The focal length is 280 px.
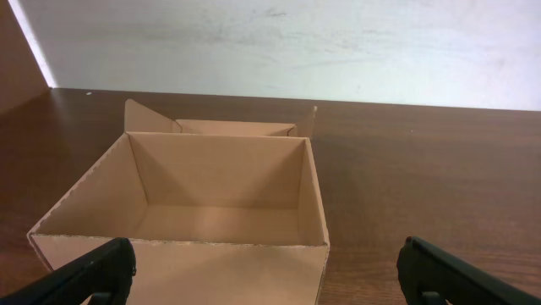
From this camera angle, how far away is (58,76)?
643 millimetres

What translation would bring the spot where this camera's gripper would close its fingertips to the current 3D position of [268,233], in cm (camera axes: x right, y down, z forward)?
(-0.3, 5.5, 20.9)

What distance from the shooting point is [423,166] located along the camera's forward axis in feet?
1.350

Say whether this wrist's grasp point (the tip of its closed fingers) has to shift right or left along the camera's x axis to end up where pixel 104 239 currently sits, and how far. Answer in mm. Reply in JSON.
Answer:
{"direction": "left", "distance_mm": 105}

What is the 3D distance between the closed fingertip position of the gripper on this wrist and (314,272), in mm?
101

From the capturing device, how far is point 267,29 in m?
0.546

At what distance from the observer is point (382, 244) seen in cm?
29.4

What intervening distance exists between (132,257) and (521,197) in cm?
46.1

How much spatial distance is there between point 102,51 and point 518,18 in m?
0.829

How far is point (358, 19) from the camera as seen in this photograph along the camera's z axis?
521mm

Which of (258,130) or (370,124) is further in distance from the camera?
(370,124)

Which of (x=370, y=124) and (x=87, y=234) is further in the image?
(x=370, y=124)

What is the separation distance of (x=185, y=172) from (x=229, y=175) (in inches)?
1.93

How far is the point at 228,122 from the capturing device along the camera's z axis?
41.5 cm

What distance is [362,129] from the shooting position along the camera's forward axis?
0.503m

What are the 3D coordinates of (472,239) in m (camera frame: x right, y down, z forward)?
(0.223, 0.095, 0.301)

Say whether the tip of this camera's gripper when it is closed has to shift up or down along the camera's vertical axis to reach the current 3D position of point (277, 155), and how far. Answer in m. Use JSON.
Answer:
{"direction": "up", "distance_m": 0.031}

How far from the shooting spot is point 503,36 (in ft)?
1.686

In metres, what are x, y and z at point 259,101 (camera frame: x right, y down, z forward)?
(-0.028, -0.113, 0.599)

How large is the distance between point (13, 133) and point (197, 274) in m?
0.506

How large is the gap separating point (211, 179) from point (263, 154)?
0.068 meters

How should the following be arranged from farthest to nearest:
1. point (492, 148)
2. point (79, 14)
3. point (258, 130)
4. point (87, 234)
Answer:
point (79, 14) > point (492, 148) > point (258, 130) > point (87, 234)

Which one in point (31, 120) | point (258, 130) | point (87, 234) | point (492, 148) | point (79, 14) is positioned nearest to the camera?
point (87, 234)

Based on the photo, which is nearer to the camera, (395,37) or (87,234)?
(87,234)

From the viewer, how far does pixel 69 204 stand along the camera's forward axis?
20.2 cm

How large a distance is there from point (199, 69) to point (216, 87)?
5.5 cm

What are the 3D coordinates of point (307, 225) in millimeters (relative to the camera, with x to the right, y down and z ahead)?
(31, 64, 244)
